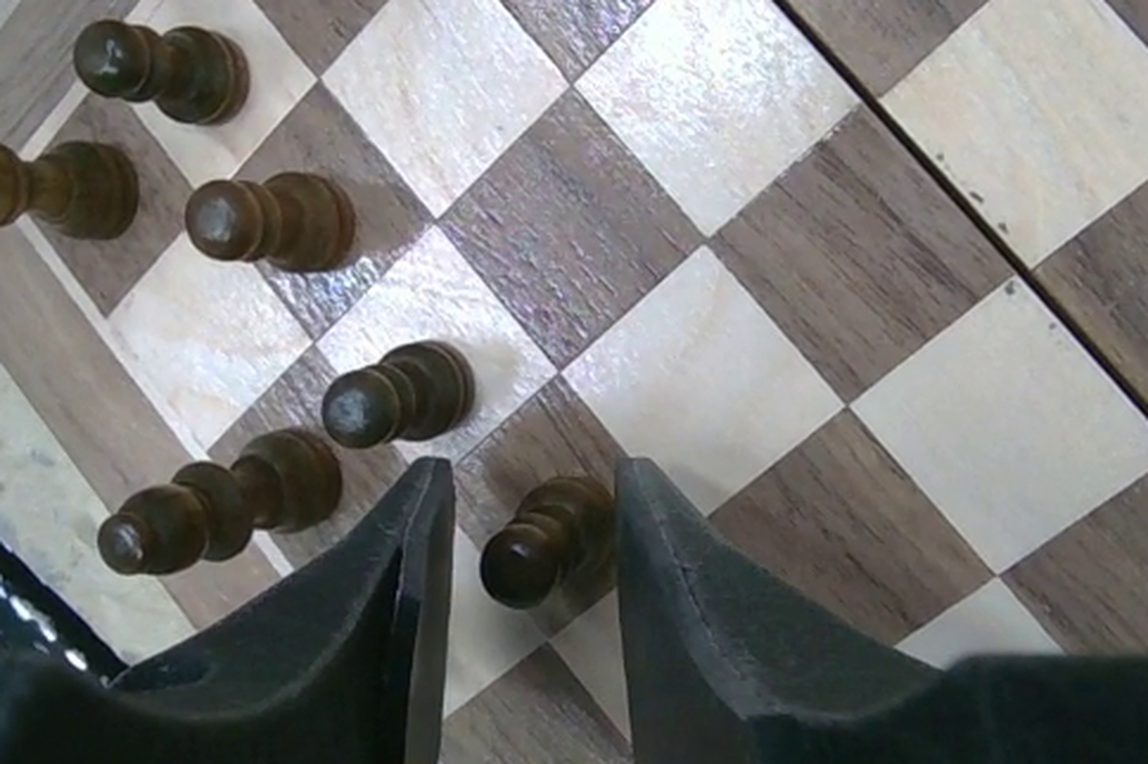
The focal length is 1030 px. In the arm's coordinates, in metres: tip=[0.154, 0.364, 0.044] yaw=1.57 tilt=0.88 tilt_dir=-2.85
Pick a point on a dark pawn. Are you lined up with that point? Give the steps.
Dark pawn: pixel (186, 523)
Going straight down, the gripper lands at: (546, 470)
Error right in the picture ≈ -0.042 m
Error up in the picture ≈ -0.005 m
Picture right, in the arm's axes = (cos(yaw), sin(yaw)) = (cos(1.57), sin(1.57)) = (0.001, 1.000)
Picture up, in the arm's axes = (-sin(yaw), cos(yaw)) = (-1.000, 0.001)
Move = error right × picture right + error up × picture up = -0.042 × (0.001, 1.000) + (-0.005) × (-1.000, 0.001) = (0.005, -0.042) m
New position = tip + move = (0.154, 0.364) + (0.005, -0.042) = (0.159, 0.322) m
Distance to move = √(0.005² + (-0.042)²) = 0.042 m
Lined up (within 0.02 m)? 0.042 ≥ 0.02, so no
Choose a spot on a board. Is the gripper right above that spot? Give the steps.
Board: pixel (919, 131)
Going straight down, the gripper lands at: (546, 470)
Error right in the picture ≈ 0.052 m
Error up in the picture ≈ 0.048 m
Picture right, in the arm's axes = (cos(yaw), sin(yaw)) = (cos(1.57), sin(1.57)) = (0.001, 1.000)
Picture up, in the arm's axes = (-sin(yaw), cos(yaw)) = (-1.000, 0.001)
Move = error right × picture right + error up × picture up = 0.052 × (0.001, 1.000) + 0.048 × (-1.000, 0.001) = (-0.048, 0.052) m
New position = tip + move = (0.154, 0.364) + (-0.048, 0.052) = (0.106, 0.416) m
Distance to move = √((-0.048)² + 0.052²) = 0.071 m
Lined up (within 0.02 m)? 0.071 ≥ 0.02, so no
